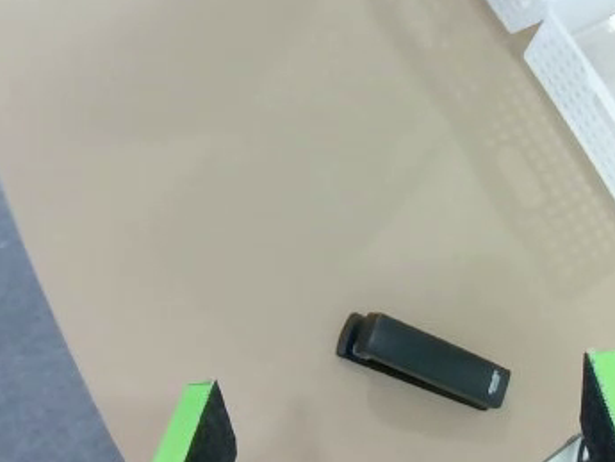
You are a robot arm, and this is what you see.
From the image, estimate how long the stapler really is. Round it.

5in

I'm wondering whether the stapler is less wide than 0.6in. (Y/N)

N

